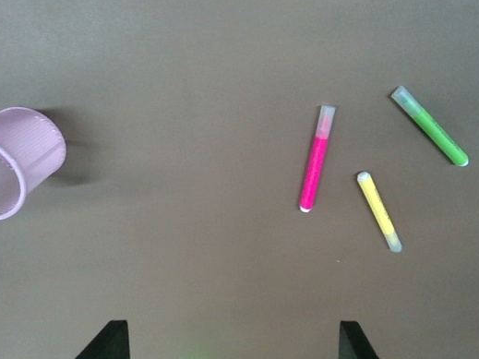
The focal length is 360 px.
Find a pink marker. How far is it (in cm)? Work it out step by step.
Position in the image: (329, 111)
Endpoints: (304, 212), (328, 105)
Size in pixels = √((328 − 304)² + (212 − 105)²) = 110 px
Physical size ≈ 13.2 cm
Distance from the camera = focal length × physical size / size in pixels = 360 × 13.2 / 110 = 43.2 cm
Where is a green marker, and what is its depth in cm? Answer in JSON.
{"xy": [402, 97], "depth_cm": 39.1}
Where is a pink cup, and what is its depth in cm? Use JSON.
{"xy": [10, 150], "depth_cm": 31.8}
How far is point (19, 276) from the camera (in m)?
0.496
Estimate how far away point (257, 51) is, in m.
0.369
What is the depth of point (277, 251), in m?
0.494
